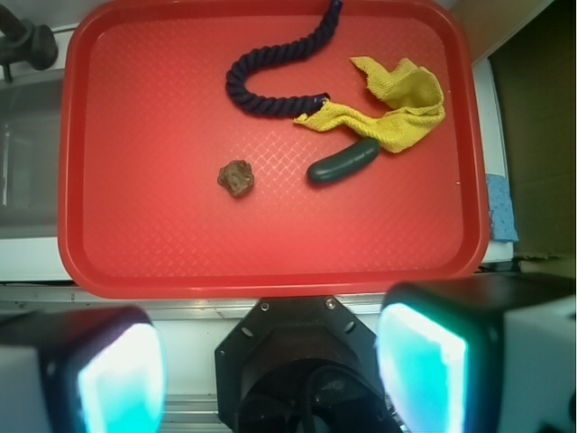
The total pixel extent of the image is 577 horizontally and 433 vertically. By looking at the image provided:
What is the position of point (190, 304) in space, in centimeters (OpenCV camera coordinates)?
(-8.0, 8.1, 28.5)

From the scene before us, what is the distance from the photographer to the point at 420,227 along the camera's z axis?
29.1cm

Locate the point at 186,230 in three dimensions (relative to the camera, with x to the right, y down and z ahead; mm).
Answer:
(-85, 9, 288)

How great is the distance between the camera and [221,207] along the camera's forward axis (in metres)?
0.290

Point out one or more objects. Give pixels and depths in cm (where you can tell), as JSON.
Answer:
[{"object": "plastic pickle", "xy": [343, 161], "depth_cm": 27.3}, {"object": "red tray", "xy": [163, 253], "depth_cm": 28.6}, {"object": "yellow cloth", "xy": [397, 103], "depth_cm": 28.6}, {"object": "dark blue twisted rope", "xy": [271, 57]}]

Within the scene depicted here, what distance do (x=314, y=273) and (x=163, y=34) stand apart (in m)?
0.292

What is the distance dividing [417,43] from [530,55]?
4.39 inches

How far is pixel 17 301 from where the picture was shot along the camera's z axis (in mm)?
286

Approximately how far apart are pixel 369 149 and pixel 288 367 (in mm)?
198

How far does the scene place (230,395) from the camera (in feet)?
0.849

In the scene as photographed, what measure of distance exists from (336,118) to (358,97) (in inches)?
1.66

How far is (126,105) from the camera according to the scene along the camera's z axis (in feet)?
0.968

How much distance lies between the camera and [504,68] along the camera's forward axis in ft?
0.972

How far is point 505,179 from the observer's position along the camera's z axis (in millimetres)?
287

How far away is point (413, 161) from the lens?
0.971ft
